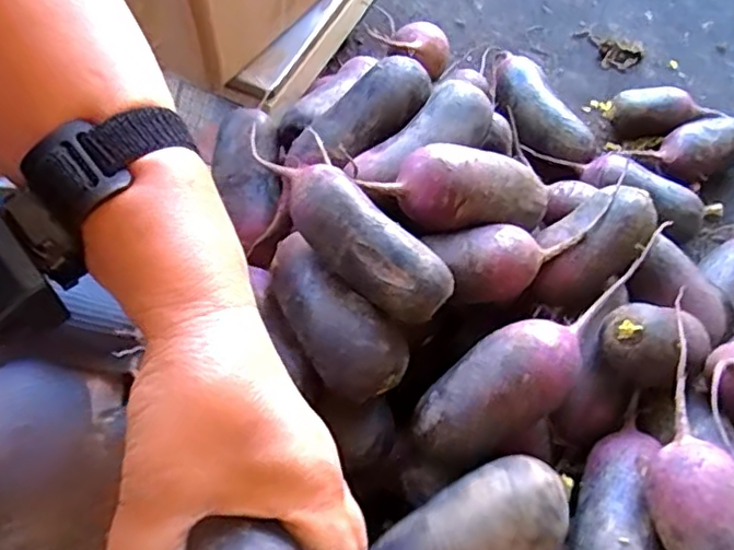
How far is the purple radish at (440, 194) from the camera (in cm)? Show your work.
Endpoints: (358, 185), (540, 178)
Real size ≈ 13.8 cm
Size in pixels = sqrt((540 - 358)^2 + (185 - 178)^2) = 182 px
Focal length ≈ 660 px
Distance = focal length * real size / size in pixels = 660 * 13.8 / 182 = 50.0 cm
